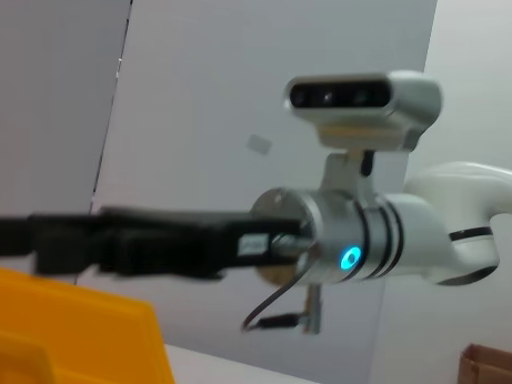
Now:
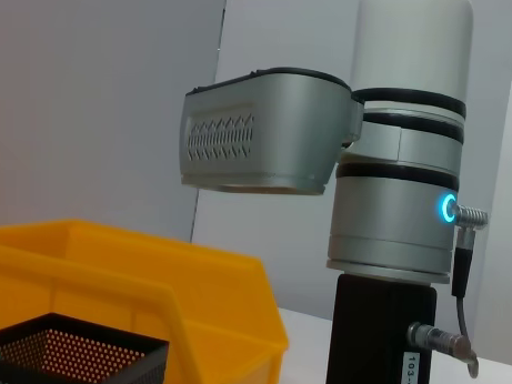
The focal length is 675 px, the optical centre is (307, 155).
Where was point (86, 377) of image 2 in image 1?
out of view
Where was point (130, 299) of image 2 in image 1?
out of view
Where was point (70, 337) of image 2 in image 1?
out of view
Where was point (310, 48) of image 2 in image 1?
[216, 73]
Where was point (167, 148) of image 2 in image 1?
[55, 172]
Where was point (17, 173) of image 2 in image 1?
out of view
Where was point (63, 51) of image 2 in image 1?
out of view
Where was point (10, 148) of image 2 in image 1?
out of view
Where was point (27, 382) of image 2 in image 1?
out of view
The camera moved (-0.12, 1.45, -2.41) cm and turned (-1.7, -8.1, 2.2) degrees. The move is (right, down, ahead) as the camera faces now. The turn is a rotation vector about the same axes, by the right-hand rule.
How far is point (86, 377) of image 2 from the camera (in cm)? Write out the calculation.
In image 1: out of view, so can't triangulate
Estimated depth ≈ 35.1 cm
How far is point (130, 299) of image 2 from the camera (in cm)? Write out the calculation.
In image 1: out of view, so can't triangulate
Estimated depth ≈ 42.1 cm
